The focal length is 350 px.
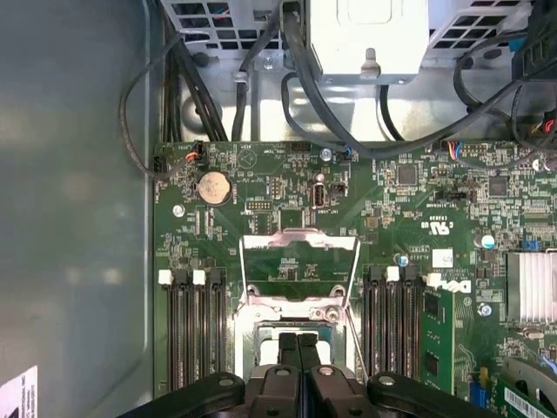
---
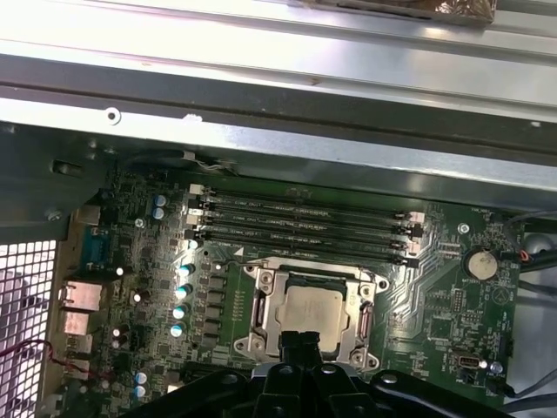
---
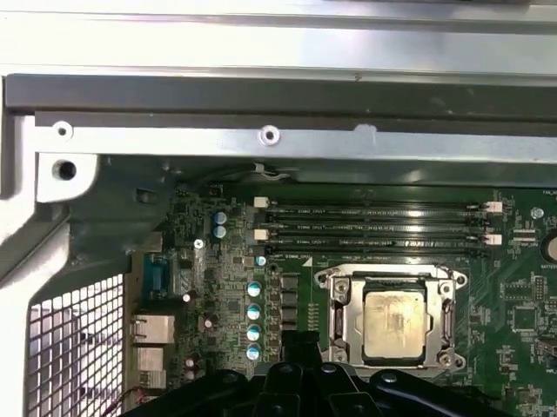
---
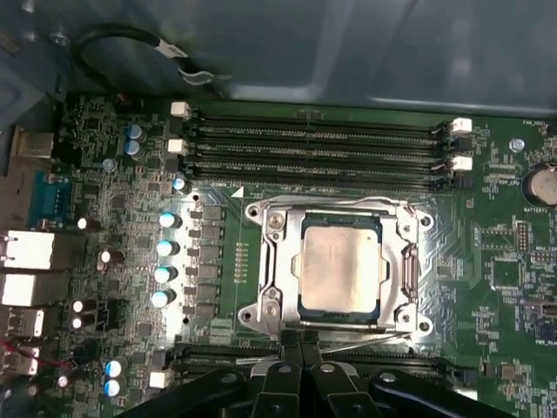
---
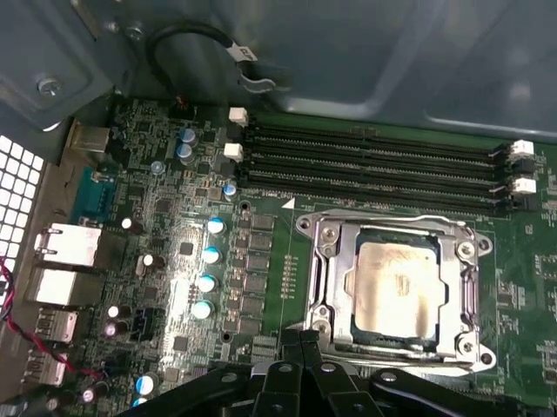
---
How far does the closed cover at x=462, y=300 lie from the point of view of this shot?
0.167 metres
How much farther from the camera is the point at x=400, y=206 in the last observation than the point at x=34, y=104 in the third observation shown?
0.100 metres
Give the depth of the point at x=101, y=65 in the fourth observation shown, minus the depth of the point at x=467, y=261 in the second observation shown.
-0.073 metres
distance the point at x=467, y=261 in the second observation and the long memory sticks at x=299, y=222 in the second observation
0.119 metres
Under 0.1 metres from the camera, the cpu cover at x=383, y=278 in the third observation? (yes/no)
No
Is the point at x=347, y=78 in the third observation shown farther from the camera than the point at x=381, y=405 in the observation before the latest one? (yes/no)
Yes
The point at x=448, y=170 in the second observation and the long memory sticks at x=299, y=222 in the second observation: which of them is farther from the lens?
The long memory sticks at x=299, y=222 in the second observation
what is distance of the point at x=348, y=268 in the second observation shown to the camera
0.241 metres
